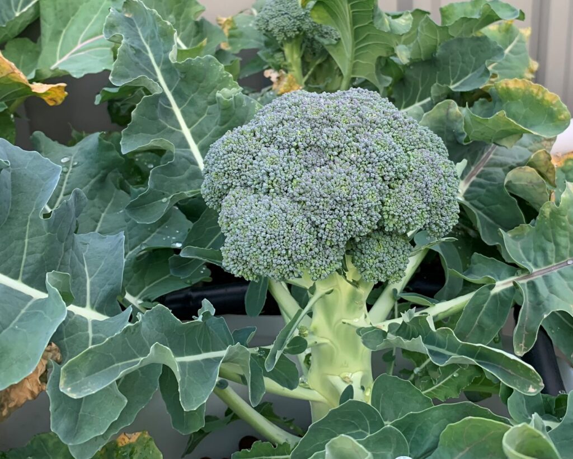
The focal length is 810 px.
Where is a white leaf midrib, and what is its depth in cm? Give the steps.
Location: (173, 103)
Endpoints: (134, 21), (201, 169)
Apparent span = sqrt((201 - 134)**2 + (169 - 21)**2) = 162 px
Real span ~ 12.2 cm
Depth = focal length * real span / apparent span = 810 * 12.2 / 162 = 61.0 cm
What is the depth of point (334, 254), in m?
0.520
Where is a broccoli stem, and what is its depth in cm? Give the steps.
Location: (339, 341)
Endpoints: (334, 406), (350, 265)
Apparent span = sqrt((350 - 334)**2 + (406 - 265)**2) = 142 px
Real span ~ 9.8 cm
Depth = focal length * real span / apparent span = 810 * 9.8 / 142 = 55.9 cm
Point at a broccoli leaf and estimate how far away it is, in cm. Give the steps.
Location: (167, 352)
Endpoints: (64, 365), (249, 354)
Apparent span = sqrt((249 - 64)**2 + (365 - 354)**2) = 185 px
Real span ~ 11.3 cm
Depth = focal length * real span / apparent span = 810 * 11.3 / 185 = 49.5 cm
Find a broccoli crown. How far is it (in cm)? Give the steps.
Location: (327, 187)
Endpoints: (205, 198), (456, 174)
Apparent span = sqrt((456 - 205)**2 + (198 - 174)**2) = 252 px
Real span ~ 16.6 cm
Depth = focal length * real span / apparent span = 810 * 16.6 / 252 = 53.4 cm
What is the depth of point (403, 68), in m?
0.697
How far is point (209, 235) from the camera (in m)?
0.608
